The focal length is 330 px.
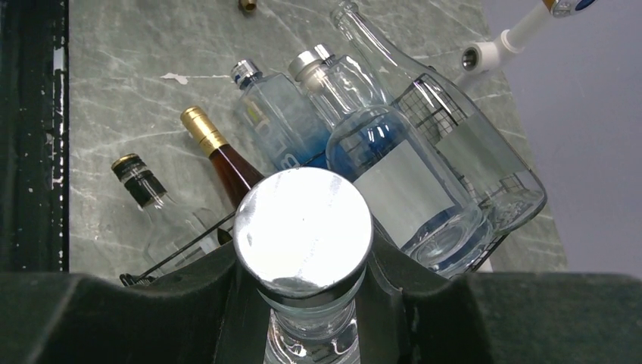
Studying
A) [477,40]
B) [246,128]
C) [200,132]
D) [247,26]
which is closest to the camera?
[200,132]

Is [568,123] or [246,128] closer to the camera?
[246,128]

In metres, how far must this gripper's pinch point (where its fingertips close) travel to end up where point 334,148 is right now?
0.160

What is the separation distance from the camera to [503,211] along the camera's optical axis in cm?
34.2

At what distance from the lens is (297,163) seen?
0.380 meters

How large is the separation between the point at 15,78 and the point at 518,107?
0.759 m

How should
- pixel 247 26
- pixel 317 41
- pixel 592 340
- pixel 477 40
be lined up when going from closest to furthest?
pixel 592 340
pixel 247 26
pixel 317 41
pixel 477 40

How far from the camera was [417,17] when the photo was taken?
0.602m

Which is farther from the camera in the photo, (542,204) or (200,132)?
(200,132)

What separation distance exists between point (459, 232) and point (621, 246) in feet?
1.228

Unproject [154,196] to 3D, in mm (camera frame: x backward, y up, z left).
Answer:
(-327, -16, 172)

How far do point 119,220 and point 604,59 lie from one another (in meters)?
0.695

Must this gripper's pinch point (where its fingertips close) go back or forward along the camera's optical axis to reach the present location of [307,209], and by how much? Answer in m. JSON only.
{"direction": "back", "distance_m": 0.064}

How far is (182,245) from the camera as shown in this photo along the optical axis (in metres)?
0.308

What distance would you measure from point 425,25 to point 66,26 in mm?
555

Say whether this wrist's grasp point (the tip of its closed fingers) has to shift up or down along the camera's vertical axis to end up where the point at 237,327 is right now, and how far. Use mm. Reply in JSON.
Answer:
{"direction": "down", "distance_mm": 17}

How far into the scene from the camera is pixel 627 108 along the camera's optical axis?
45.9cm

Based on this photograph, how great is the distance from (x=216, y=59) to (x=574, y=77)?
555 mm

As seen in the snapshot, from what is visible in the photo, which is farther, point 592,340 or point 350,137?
point 350,137

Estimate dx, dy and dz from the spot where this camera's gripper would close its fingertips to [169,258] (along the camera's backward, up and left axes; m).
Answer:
(-0.148, -0.053, 0.138)

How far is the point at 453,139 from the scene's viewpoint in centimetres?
38.3

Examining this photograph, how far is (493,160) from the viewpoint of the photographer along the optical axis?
0.353 metres

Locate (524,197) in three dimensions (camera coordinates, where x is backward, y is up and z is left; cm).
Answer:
(-33.6, -1.8, -20.3)

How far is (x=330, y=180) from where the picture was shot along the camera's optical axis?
8.9cm

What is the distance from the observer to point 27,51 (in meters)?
0.390

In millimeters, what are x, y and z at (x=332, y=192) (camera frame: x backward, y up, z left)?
(-88, -3, -2)

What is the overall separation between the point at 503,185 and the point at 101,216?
1.488 ft
